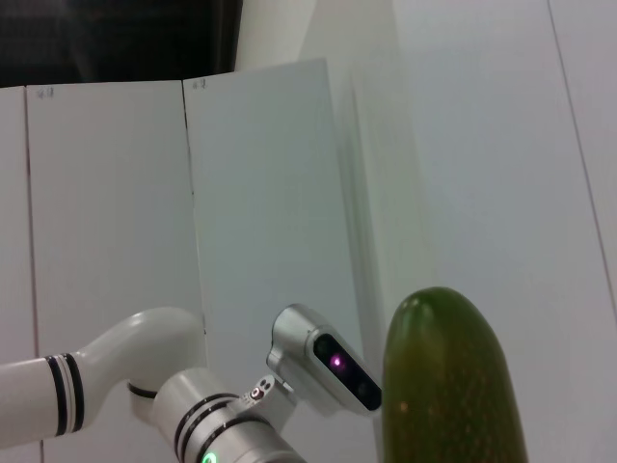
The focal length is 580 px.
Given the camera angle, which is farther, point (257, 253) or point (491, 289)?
point (257, 253)

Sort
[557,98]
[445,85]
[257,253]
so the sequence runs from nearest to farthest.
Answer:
[557,98] < [445,85] < [257,253]

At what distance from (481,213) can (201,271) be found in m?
0.855

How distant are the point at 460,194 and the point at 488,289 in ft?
0.451

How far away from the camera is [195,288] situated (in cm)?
144.1

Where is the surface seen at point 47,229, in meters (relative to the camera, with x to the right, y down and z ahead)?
(-0.658, -0.010, 1.451)

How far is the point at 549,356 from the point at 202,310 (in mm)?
947

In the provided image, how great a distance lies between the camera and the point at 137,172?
4.834ft

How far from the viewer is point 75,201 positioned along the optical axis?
1.463m

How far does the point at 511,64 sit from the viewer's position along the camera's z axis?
2.112ft

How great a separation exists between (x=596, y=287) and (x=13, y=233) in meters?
1.338

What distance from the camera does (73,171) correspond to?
1471 mm

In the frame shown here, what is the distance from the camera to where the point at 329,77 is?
58.23 inches

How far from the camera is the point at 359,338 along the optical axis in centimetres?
140.2

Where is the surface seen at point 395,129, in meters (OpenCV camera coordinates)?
(0.145, -0.186, 1.050)

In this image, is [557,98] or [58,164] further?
[58,164]

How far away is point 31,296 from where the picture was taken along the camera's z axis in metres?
1.419

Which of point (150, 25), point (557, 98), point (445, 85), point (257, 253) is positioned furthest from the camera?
point (150, 25)

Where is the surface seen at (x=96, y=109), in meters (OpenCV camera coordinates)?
(-0.550, -0.312, 1.484)

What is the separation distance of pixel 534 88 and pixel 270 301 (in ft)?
3.086

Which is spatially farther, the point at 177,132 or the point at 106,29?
the point at 106,29

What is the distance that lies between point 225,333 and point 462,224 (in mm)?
785

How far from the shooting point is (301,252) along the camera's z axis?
1.435 m
